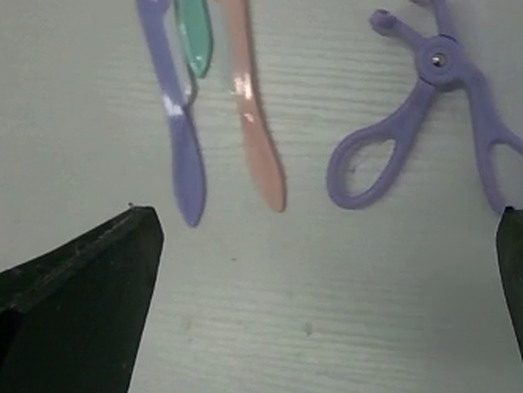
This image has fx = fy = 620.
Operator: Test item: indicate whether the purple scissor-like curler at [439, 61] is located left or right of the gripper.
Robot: right
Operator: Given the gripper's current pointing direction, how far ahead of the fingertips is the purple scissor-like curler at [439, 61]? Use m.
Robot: ~0.093 metres
